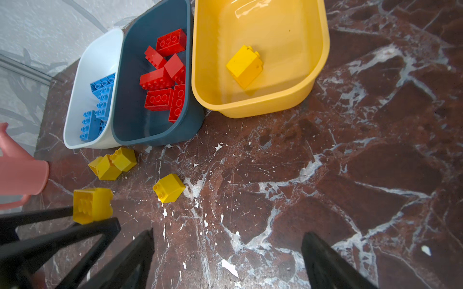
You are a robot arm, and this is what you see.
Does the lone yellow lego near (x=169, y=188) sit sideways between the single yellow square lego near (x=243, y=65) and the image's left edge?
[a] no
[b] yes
[b]
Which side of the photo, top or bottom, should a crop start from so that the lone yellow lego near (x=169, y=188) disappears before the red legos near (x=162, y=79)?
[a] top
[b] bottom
[b]
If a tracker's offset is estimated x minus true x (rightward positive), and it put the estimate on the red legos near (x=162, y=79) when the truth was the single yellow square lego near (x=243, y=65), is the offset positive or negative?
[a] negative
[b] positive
[a]
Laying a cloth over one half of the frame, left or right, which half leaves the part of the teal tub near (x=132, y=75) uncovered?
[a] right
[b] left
[a]
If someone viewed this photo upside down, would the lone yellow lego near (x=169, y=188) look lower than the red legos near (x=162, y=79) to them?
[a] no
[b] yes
[a]
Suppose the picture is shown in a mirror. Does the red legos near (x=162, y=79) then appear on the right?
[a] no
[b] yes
[b]
